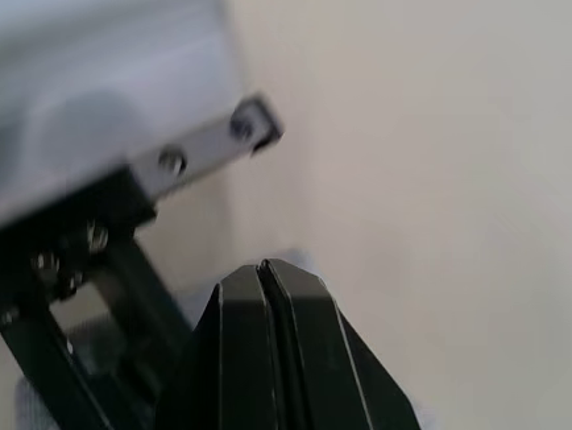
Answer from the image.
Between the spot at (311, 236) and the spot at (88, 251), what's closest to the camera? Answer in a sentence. Depth-wise, of the spot at (311, 236) and the spot at (88, 251), the nearer is the spot at (88, 251).
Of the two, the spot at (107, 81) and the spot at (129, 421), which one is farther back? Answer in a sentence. For the spot at (107, 81) versus the spot at (129, 421), the deeper object is the spot at (129, 421).
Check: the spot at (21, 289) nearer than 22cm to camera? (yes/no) Yes.
